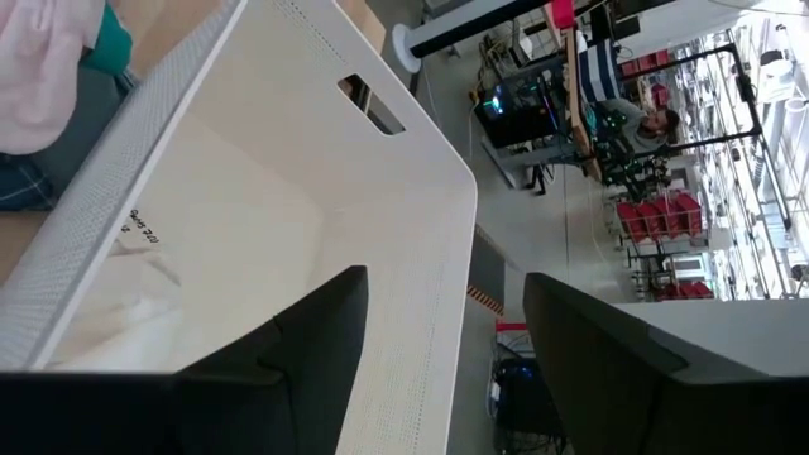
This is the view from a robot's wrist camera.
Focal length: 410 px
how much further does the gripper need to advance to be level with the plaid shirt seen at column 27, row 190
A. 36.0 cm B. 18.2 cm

B.

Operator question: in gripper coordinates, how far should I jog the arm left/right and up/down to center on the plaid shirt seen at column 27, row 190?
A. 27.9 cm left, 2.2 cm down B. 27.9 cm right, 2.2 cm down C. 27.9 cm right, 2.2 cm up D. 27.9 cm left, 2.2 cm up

A.

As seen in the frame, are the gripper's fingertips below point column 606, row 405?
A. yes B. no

B.

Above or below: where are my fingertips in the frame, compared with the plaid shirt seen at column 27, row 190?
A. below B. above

A.

